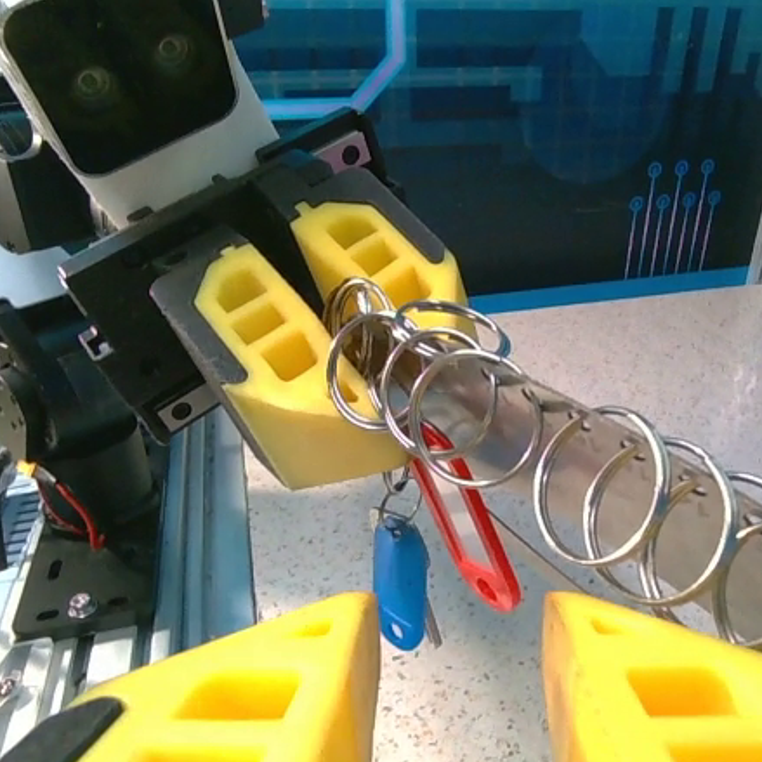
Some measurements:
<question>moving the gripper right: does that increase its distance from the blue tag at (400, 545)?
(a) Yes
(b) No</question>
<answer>a</answer>
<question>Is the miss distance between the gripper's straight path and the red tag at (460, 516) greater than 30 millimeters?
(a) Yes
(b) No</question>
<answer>b</answer>
